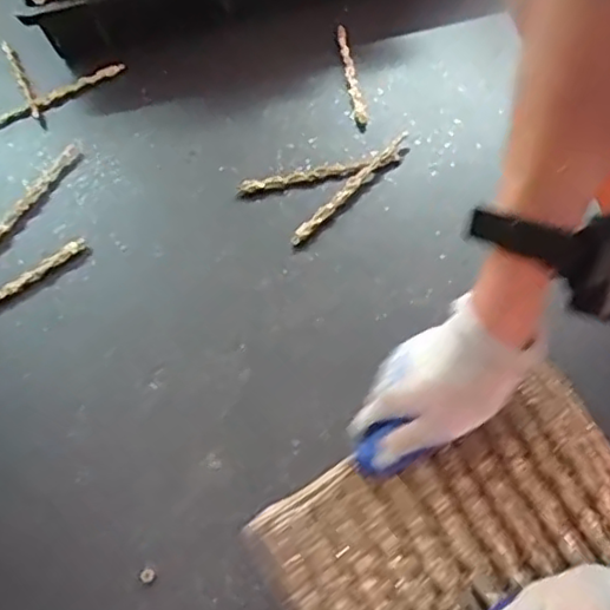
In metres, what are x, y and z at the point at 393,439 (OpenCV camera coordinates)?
(0.057, 0.084, 0.469)

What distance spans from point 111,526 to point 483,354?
11.47 inches

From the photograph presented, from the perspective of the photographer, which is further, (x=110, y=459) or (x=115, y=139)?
(x=115, y=139)

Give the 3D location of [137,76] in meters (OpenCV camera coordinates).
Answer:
(-0.181, -0.252, 0.806)

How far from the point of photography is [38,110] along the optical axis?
0.802 metres

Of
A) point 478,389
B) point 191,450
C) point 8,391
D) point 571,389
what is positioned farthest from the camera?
point 8,391

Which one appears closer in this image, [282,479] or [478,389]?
[478,389]

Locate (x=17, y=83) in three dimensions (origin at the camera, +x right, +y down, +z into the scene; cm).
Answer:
(-31.4, -24.6, 82.6)

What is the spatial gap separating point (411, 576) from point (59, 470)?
0.280 metres

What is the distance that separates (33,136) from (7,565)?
0.438 metres

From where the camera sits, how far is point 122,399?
24.05 inches

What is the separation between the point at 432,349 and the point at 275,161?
31.7cm

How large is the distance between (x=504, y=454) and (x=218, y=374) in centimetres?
23.8

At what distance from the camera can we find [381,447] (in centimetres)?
47.0

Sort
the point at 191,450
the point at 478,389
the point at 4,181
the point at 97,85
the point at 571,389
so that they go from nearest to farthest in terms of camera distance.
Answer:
the point at 478,389 < the point at 571,389 < the point at 191,450 < the point at 4,181 < the point at 97,85

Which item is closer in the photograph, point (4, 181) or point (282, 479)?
point (282, 479)

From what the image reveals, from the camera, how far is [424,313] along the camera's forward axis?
1.897 feet

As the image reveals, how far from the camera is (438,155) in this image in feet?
2.204

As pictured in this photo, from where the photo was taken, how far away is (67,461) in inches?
23.05

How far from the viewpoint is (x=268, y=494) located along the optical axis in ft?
1.790

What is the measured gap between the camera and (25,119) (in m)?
0.796

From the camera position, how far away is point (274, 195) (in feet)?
2.270

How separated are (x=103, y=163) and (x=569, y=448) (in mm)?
516
